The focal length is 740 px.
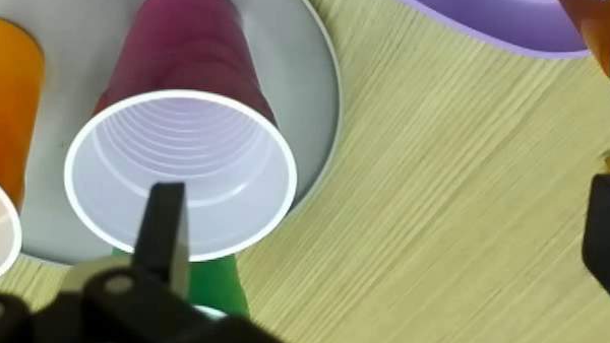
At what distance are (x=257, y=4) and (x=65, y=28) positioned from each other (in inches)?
4.02

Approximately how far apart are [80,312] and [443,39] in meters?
0.325

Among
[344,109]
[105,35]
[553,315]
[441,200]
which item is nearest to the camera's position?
[105,35]

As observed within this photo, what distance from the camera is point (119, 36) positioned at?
383mm

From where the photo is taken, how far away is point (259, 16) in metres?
0.379

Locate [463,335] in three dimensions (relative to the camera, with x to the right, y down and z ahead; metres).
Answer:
(0.122, 0.127, 0.599)

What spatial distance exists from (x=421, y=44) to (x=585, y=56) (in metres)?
0.081

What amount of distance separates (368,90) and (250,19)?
8.4cm

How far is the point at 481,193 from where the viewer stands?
489mm

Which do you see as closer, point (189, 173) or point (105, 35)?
point (189, 173)

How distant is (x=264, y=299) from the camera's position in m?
0.552

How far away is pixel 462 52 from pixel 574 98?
0.079 metres

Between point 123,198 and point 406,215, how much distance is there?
8.89 inches

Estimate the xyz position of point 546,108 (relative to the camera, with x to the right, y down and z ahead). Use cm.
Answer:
(14.0, -3.8, 44.3)

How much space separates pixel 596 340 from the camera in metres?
0.614

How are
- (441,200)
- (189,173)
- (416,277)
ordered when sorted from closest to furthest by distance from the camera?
1. (189,173)
2. (441,200)
3. (416,277)

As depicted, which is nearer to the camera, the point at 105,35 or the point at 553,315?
the point at 105,35

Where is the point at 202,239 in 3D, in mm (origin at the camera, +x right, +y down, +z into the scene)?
(-46, 30, 330)

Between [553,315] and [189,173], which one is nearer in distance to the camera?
[189,173]

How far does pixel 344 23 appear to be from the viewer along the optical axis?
392mm

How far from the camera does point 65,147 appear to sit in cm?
43.2

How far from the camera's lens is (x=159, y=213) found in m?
0.141

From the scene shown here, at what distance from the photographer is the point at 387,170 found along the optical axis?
46.9 centimetres
